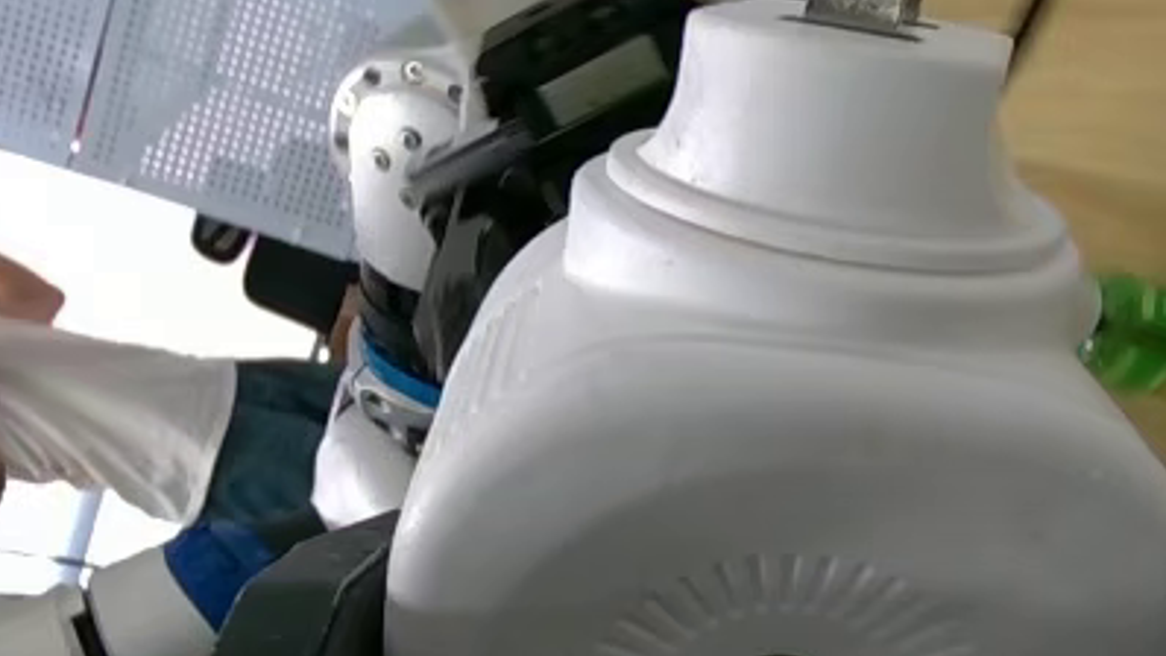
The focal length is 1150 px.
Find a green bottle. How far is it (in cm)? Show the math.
Location: (1141, 332)
Opposite edges: (1123, 390), (1151, 282)
Apparent size = √((1151 − 1123)² + (390 − 282)²) = 112 px
True size ≈ 4.2 cm
Distance = focal length × true size ÷ apparent size = 1150 × 4.2 ÷ 112 = 43.1 cm
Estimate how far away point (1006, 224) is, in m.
0.079
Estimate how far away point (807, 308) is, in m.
0.074
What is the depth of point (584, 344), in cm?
7.5
